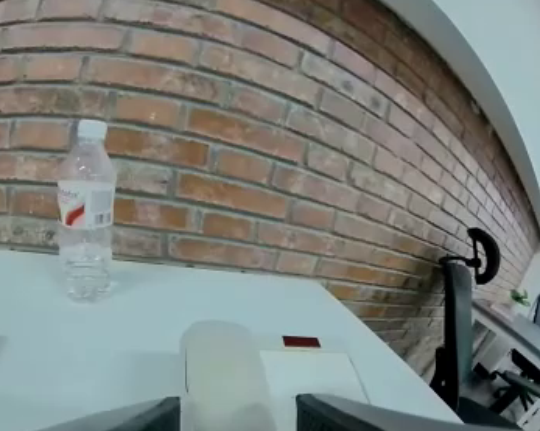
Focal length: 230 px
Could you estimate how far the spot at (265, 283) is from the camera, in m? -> 0.485 meters
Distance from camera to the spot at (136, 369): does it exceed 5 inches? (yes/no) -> yes
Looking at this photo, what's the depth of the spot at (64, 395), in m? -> 0.114 meters
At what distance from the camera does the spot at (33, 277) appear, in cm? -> 25.3 centimeters
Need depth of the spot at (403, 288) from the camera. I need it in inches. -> 30.2 inches
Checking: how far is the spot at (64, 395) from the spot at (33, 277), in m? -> 0.247 meters
